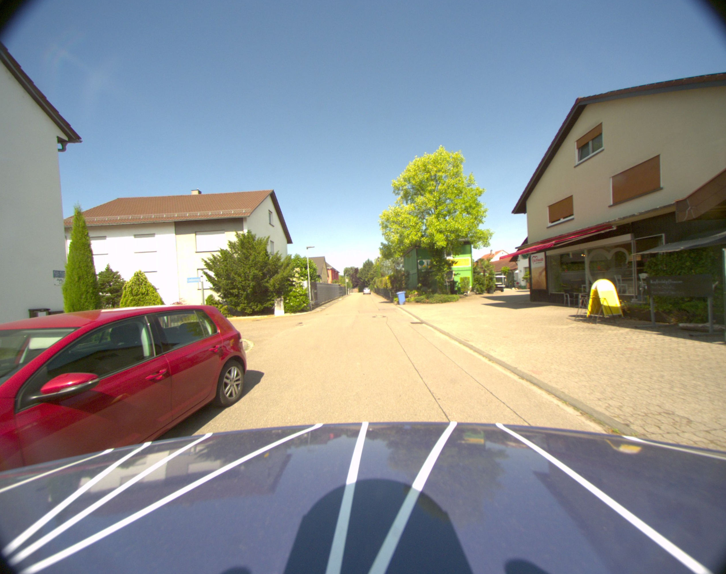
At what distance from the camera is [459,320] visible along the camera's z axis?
12381 millimetres

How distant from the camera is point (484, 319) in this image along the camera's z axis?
1244 cm

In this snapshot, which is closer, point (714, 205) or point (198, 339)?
point (198, 339)

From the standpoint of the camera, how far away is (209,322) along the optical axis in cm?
384

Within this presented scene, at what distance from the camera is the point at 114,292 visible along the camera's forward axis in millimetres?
17760

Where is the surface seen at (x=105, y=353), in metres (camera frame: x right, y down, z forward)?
(-2.32, 0.60, 2.36)

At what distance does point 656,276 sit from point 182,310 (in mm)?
24074

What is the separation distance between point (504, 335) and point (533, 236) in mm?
11445

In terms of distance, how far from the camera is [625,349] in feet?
19.5

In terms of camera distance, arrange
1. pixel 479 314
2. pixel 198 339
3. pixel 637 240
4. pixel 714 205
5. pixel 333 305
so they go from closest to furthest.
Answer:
pixel 198 339, pixel 714 205, pixel 637 240, pixel 479 314, pixel 333 305

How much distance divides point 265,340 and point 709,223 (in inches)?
497

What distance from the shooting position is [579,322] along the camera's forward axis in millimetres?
9862

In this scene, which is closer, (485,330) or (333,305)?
(485,330)

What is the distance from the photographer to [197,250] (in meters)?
19.4

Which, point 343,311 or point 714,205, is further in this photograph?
point 343,311

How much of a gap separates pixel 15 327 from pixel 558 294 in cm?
2157

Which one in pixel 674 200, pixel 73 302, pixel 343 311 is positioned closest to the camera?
pixel 73 302

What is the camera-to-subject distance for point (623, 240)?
1067 cm

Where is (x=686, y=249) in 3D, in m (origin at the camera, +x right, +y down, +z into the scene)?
(9.62, -1.11, 7.66)

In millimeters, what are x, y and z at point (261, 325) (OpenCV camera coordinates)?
(-5533, 2097, 14197)

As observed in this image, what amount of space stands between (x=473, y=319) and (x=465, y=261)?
55.6 feet

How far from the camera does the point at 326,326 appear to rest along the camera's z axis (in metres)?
11.9

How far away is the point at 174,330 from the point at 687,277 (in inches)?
479
